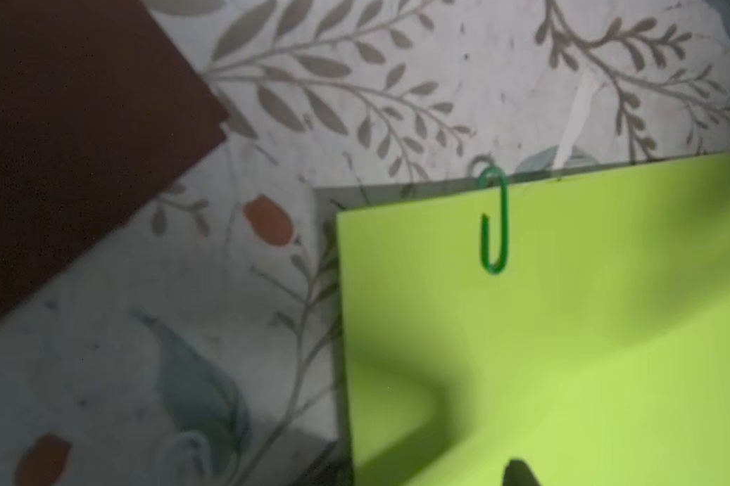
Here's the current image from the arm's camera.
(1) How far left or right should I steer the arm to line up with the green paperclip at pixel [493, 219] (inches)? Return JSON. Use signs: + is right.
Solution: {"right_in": 0.6}
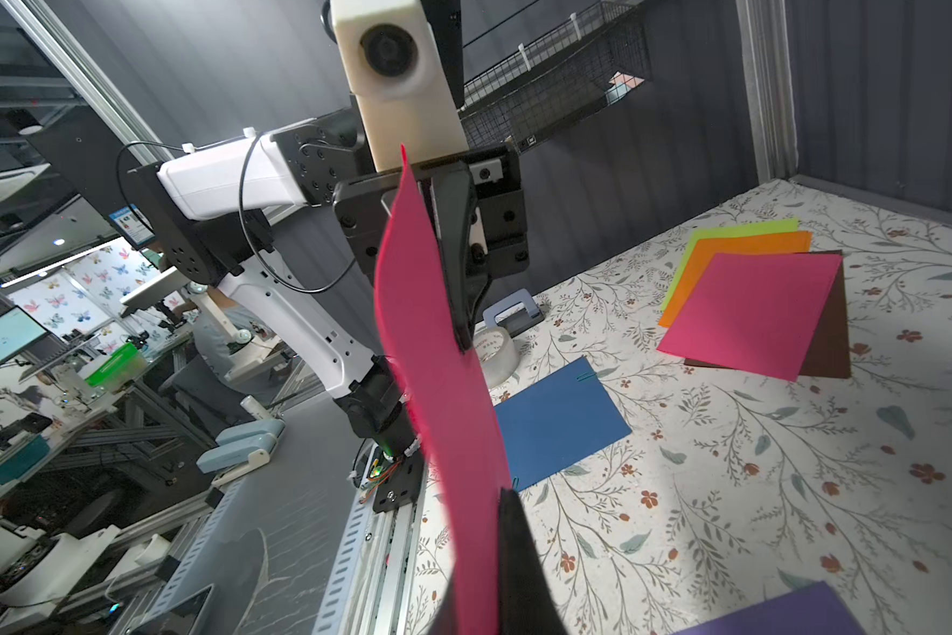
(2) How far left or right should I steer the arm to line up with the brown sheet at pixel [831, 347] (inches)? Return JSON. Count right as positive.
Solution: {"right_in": 13.4}
